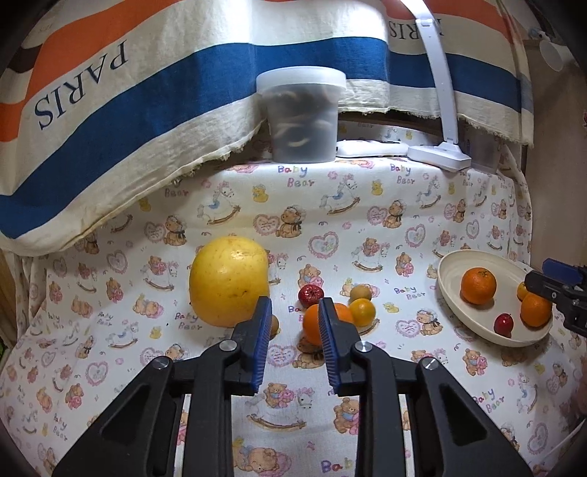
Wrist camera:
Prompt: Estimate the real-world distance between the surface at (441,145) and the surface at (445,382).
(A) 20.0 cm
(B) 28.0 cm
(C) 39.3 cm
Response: (C)

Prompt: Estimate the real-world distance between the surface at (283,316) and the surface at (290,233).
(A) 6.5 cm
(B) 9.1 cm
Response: (B)

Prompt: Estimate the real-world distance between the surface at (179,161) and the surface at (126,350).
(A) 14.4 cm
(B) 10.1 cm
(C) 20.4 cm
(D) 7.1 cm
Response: (C)

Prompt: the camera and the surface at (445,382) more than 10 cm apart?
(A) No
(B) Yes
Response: (A)

